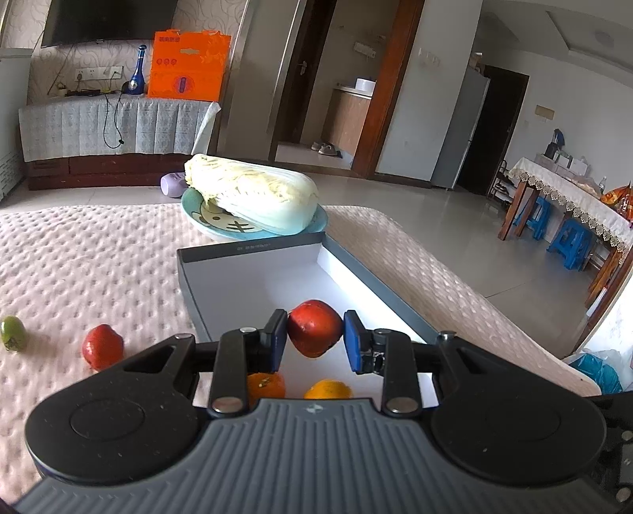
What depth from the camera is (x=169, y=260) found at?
0.304 metres

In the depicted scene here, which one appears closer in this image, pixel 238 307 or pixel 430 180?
pixel 238 307

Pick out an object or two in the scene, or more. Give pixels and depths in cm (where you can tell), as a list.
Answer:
- blue plate (317, 222): 41.0 cm
- green fruit (13, 333)
- red fruit (315, 333): 14.0 cm
- napa cabbage (253, 194): 36.4 cm
- white floor (389, 203): 233.2 cm
- pink quilted cover (87, 261): 25.8 cm

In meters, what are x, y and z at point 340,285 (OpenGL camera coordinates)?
(0.028, -0.042, -0.338)

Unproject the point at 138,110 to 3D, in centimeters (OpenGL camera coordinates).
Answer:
(-92.9, 72.5, -121.8)

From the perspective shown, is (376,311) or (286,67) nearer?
(376,311)

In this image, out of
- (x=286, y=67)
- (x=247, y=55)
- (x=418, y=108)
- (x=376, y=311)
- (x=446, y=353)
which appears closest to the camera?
(x=446, y=353)

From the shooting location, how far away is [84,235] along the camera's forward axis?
0.949ft

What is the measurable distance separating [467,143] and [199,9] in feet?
10.165

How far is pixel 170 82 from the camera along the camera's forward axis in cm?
124.3

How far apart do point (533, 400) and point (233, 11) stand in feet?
7.243

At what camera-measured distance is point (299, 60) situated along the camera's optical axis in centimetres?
288.5

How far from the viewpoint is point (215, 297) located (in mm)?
270

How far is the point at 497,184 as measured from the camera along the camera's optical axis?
3644 mm

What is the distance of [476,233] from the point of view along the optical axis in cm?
231.9

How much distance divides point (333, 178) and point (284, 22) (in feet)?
4.559

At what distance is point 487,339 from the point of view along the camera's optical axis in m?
0.309

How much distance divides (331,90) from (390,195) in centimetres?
166.5
